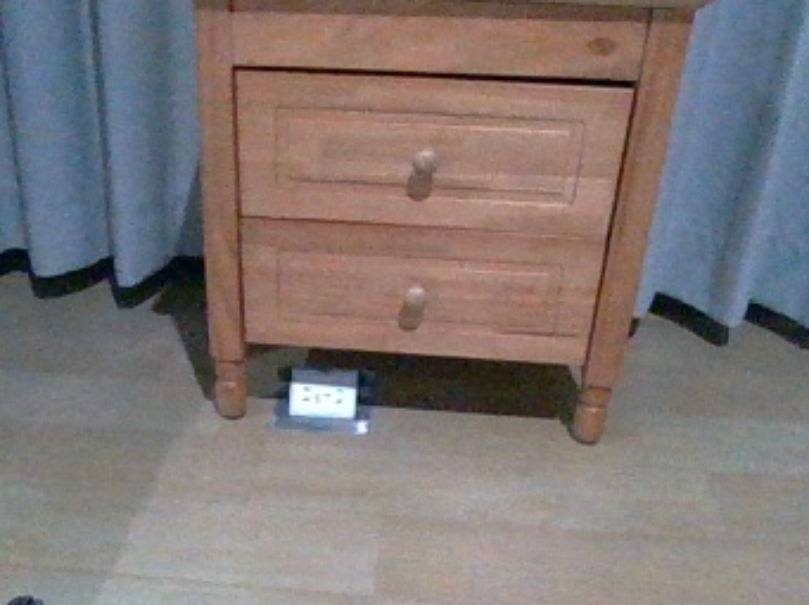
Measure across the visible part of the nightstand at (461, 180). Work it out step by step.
Actual span ≈ 44.2 cm
Opposite edges: (203, 162), (655, 195)
Span in the image = √((655 − 203)² + (195 − 162)²) = 453 px
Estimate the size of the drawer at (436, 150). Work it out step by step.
Actual span ≈ 36.8 cm
Opposite edges: (240, 137), (619, 164)
Span in the image = √((619 − 240)² + (164 − 137)²) = 380 px
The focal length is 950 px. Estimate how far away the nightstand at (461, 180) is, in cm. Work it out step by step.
Depth = focal length × actual span / span in the image = 950 × 44.2 / 453 = 92.7 cm
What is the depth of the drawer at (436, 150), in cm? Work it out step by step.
Depth = focal length × actual span / span in the image = 950 × 36.8 / 380 = 92.0 cm
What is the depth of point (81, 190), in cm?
131.2
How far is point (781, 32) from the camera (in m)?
1.095
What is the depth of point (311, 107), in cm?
91.2
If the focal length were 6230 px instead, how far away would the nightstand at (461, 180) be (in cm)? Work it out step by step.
Depth = focal length × actual span / span in the image = 6230 × 44.2 / 453 = 607.9 cm
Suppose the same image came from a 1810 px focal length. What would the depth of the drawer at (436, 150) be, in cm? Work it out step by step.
Depth = focal length × actual span / span in the image = 1810 × 36.8 / 380 = 175.3 cm
